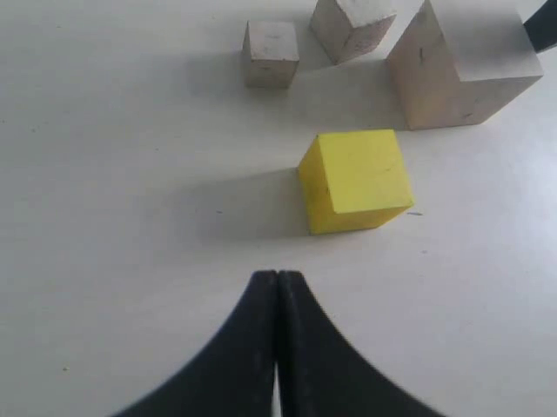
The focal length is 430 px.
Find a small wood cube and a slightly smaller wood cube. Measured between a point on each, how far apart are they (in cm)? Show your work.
Small wood cube: pixel (351, 28), depth ≈ 36.0 cm
Slightly smaller wood cube: pixel (271, 58), depth ≈ 34.3 cm
Difference in the image plane ≈ 7.3 cm
Depth difference = 36.0 − 34.3 = 1.7 cm
Distance = √(difference in the image plane² + depth difference²) = √(7.3² + 1.7²) = 7.5 cm
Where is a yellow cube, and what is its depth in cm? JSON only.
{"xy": [352, 173], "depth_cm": 29.4}
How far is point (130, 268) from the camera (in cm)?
30.3
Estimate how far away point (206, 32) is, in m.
0.39
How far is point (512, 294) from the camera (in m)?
0.35
